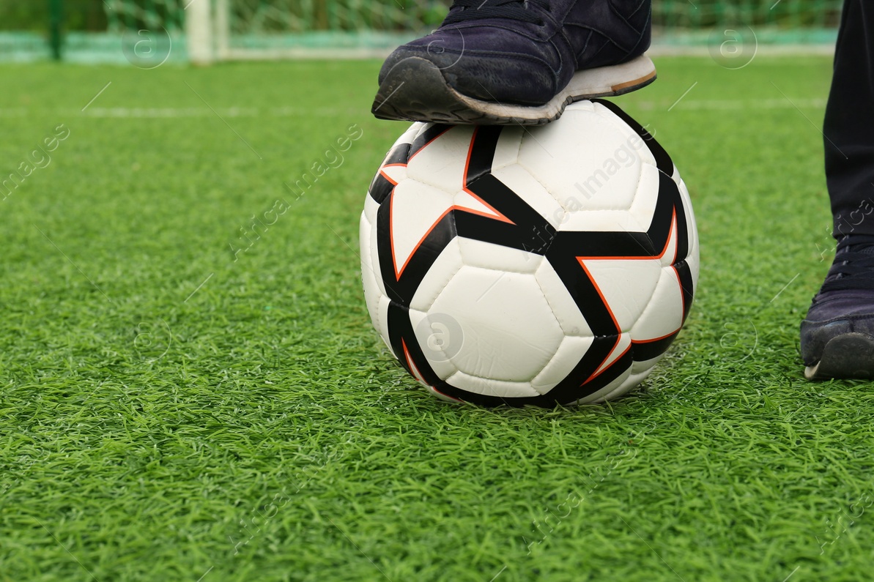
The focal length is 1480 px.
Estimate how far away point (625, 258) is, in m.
0.983
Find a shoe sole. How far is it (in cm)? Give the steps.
Location: (457, 107)
Opposite edges: (371, 107), (654, 80)
Span in the image = sqrt((654 - 371)**2 + (107 - 80)**2) = 284 px
True span ~ 18.1 cm
Depth = focal length * true span / span in the image = 1480 * 18.1 / 284 = 94.3 cm
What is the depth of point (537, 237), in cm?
96.7
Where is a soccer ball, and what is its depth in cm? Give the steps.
Location: (530, 258)
Opposite edges: (363, 267), (697, 246)
Span in the image = sqrt((697 - 363)**2 + (267 - 246)**2) = 335 px
True span ~ 22.1 cm
Depth = focal length * true span / span in the image = 1480 * 22.1 / 335 = 97.6 cm
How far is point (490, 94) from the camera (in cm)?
93.7
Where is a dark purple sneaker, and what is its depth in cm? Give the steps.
Location: (527, 46)
Opposite edges: (371, 109), (650, 1)
Span in the image = sqrt((650 - 371)**2 + (109 - 1)**2) = 299 px
True span ~ 20.2 cm
Depth = focal length * true span / span in the image = 1480 * 20.2 / 299 = 100.0 cm
